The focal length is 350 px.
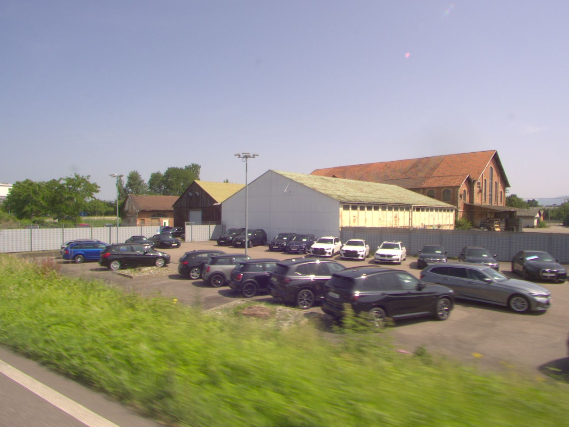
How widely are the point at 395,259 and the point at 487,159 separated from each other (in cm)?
4828

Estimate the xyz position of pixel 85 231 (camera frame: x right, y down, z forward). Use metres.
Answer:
(-20.42, 1.81, 36.05)

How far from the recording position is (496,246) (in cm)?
2699

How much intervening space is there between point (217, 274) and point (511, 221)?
65552mm

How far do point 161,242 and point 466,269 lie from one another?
30259 millimetres

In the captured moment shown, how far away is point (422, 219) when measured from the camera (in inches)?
1799

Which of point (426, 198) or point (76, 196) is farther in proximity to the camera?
point (76, 196)

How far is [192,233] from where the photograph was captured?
4415 cm

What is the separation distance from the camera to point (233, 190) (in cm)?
5543

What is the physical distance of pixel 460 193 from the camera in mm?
55098

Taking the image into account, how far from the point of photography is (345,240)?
33299 mm

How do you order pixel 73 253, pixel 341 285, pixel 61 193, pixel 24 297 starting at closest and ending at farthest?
pixel 24 297, pixel 341 285, pixel 73 253, pixel 61 193

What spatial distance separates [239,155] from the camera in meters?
24.4

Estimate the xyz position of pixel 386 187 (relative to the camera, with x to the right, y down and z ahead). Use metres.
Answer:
(15.97, -3.91, 54.50)

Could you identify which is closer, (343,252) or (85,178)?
(343,252)

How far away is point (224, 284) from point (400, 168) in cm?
6363

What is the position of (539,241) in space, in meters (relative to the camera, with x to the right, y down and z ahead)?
(18.88, 1.99, 25.57)

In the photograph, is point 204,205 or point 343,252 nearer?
point 343,252

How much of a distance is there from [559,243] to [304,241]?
62.8ft

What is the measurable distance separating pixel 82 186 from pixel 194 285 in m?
55.3

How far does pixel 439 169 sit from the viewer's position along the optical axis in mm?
66043

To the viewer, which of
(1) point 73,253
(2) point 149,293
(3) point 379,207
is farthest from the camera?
(3) point 379,207

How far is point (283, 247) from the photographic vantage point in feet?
106
